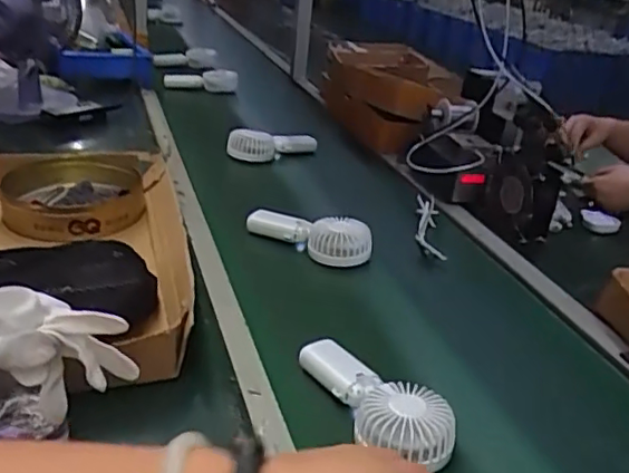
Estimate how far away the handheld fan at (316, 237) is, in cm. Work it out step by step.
Edges: (246, 228), (372, 240)
Real span ~ 18.1 cm
Apparent span = sqrt((372 - 246)**2 + (240 - 228)**2) = 127 px
Focal length ~ 660 px
Distance from the camera = focal length * real span / apparent span = 660 * 18.1 / 127 = 94.1 cm
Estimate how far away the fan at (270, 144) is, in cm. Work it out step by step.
Edges: (227, 141), (315, 150)
Real span ~ 16.9 cm
Apparent span = sqrt((315 - 227)**2 + (150 - 141)**2) = 88 px
Distance from the camera = focal length * real span / apparent span = 660 * 16.9 / 88 = 126.7 cm
